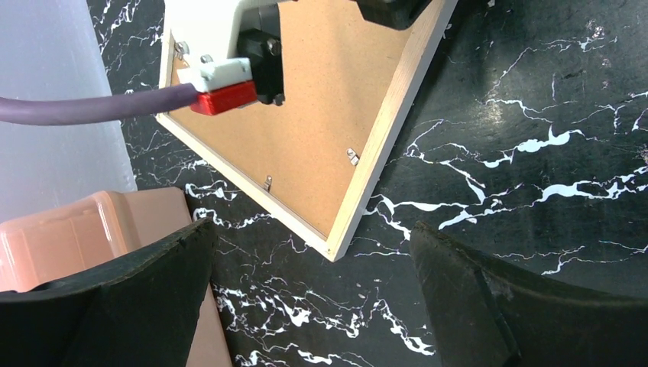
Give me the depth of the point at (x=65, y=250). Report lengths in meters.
0.368 m
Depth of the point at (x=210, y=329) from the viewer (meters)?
0.480 m
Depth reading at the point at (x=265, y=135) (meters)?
0.357 m
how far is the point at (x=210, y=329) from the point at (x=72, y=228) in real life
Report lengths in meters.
0.229 m
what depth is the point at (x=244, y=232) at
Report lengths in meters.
0.427 m
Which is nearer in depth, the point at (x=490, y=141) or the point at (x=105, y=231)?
the point at (x=490, y=141)
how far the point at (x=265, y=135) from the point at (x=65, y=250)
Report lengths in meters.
0.262 m
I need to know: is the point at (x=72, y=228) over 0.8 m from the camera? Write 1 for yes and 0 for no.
0
